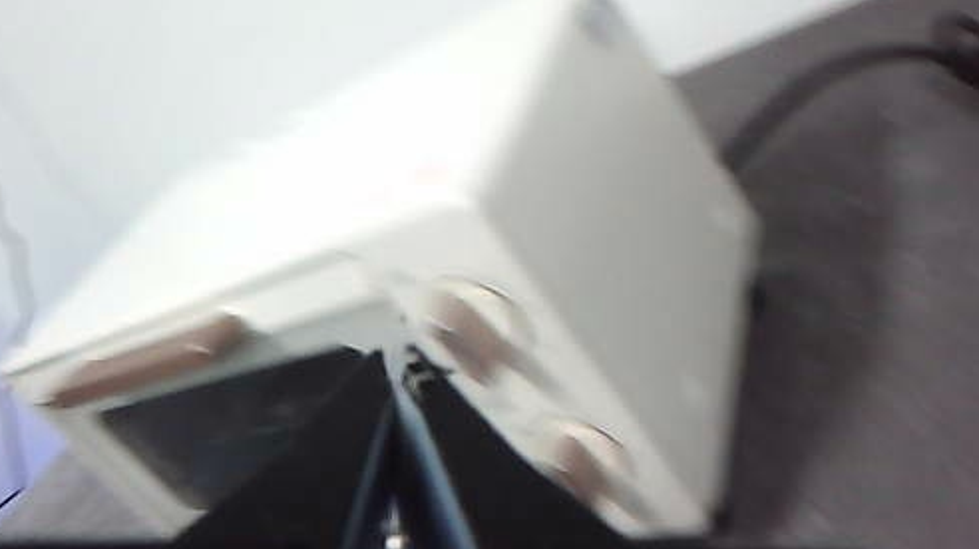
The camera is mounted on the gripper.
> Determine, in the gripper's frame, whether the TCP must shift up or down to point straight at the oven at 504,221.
down
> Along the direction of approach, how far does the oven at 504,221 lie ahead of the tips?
17.9 cm
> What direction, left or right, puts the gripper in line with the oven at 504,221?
right
